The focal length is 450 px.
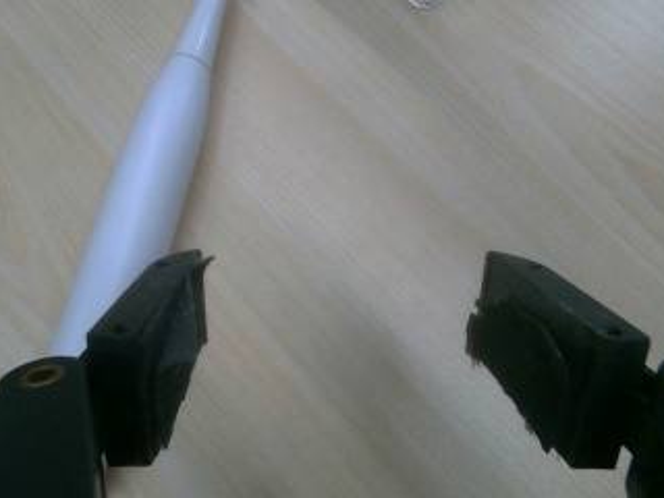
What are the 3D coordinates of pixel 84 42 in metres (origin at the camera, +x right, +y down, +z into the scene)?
(-0.103, -0.086, 0.179)

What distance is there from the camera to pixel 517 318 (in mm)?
86

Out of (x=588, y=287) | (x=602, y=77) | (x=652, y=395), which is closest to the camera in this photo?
(x=652, y=395)

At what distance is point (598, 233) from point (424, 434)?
0.096 m

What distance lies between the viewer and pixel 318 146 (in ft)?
0.566

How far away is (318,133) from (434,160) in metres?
0.045

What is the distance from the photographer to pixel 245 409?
0.145m

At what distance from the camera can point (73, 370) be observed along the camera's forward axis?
6.1cm

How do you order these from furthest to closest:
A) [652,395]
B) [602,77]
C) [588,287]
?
[602,77], [588,287], [652,395]

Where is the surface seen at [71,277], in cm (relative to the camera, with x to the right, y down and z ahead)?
(-9.2, 1.0, 15.3)

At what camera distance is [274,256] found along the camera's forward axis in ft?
0.524

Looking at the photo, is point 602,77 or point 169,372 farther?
point 602,77

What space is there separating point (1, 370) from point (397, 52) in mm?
188

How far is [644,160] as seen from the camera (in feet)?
0.585

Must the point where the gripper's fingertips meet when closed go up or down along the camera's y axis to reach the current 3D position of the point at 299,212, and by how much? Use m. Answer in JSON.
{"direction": "up", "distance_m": 0.020}

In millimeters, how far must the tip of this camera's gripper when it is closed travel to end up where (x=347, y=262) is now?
48

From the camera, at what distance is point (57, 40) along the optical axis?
179mm

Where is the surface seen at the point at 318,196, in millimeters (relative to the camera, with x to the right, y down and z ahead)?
(-5, -20, 167)

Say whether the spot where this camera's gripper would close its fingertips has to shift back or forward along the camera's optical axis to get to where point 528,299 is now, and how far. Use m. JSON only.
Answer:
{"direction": "back", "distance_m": 0.028}

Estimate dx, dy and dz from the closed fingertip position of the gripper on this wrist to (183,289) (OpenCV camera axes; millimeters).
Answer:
(-28, 1, -31)

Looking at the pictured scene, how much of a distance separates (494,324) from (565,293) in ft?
0.060

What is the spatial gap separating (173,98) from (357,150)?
0.069 meters

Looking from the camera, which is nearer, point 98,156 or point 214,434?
point 214,434

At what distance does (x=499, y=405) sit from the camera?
151mm

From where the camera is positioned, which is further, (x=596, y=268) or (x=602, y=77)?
(x=602, y=77)

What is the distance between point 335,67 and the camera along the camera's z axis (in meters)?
0.183

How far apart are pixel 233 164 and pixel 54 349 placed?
8.8 centimetres
